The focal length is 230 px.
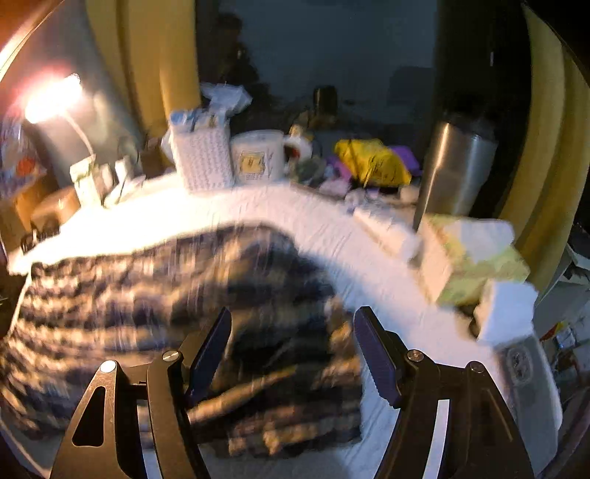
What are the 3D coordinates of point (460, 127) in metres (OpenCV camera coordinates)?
(0.170, -0.128, 0.159)

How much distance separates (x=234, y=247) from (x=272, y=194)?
0.652 feet

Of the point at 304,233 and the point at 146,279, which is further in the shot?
the point at 304,233

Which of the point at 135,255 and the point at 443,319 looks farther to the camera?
the point at 135,255

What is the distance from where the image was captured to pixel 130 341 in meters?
0.132

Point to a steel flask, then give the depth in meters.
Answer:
(457, 166), 0.187 meters

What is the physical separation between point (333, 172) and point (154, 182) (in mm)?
354

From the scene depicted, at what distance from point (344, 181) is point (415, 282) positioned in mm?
214

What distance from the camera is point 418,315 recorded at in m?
0.182

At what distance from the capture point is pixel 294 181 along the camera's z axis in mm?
367

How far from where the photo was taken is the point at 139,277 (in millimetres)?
177

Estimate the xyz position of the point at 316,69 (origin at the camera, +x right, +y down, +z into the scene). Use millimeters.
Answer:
(53, -410, 384)

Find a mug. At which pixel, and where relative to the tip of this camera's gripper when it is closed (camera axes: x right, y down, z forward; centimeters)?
(258, 155), offset (-5.8, -19.6, 21.8)

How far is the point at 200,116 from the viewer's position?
0.303 meters

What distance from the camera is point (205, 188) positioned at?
36.7 centimetres

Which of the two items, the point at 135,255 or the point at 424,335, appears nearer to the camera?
the point at 424,335

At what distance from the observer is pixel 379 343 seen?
3.24 inches

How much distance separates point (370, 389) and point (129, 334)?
189 millimetres

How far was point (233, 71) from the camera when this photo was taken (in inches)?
13.33

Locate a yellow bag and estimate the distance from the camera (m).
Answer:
(372, 162), 0.312 m
